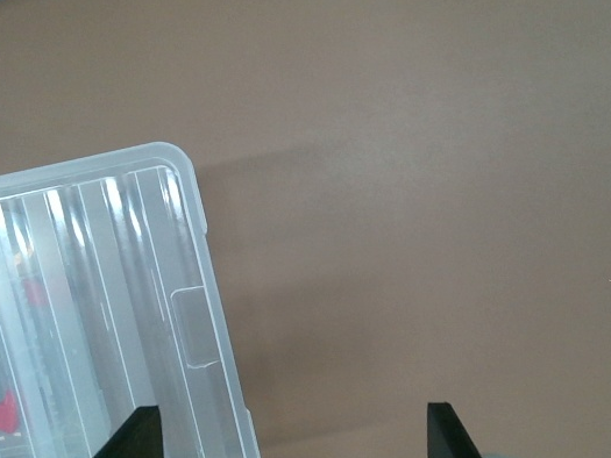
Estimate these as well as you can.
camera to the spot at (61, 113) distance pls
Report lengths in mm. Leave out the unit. 651
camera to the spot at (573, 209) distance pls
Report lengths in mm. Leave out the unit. 625
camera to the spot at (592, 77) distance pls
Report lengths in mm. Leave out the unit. 617
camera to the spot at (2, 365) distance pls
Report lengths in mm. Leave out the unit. 497
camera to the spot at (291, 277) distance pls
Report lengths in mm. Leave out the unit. 646
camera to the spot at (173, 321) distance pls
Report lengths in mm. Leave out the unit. 479
